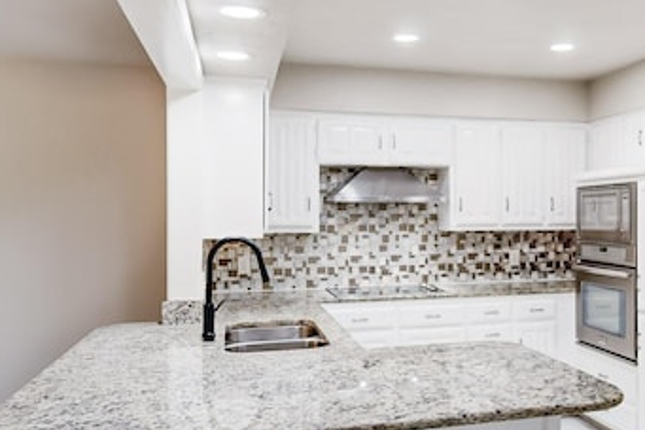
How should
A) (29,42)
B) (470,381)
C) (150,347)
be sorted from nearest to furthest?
(470,381)
(150,347)
(29,42)

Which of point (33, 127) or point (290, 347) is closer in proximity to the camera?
point (290, 347)

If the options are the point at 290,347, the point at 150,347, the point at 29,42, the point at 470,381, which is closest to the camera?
the point at 470,381

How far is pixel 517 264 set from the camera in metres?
4.97

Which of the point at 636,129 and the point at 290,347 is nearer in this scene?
the point at 290,347

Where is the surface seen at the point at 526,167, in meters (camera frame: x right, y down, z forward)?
(1.52, -0.35, 4.69)

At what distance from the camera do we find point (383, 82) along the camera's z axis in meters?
4.61

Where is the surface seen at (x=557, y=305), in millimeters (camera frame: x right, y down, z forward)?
(1648, 640, 4412)

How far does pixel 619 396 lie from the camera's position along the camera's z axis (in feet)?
5.13

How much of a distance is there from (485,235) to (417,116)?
109 cm

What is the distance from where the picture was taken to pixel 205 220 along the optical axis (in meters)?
3.52

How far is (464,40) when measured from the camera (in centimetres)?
380

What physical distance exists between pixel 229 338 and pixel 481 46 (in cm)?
225

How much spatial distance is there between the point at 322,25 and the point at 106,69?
1.58 meters

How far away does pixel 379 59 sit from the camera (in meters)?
4.36

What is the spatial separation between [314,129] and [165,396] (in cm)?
291

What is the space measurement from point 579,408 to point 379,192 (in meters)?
3.11

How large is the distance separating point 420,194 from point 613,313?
1521 millimetres

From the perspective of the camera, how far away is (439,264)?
4.89 meters

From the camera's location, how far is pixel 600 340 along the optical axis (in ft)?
13.0

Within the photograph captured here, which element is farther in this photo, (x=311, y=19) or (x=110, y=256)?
(x=110, y=256)

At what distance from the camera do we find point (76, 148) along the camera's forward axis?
4.43m

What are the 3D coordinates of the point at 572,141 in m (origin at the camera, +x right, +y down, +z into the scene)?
(1.90, -0.56, 4.76)
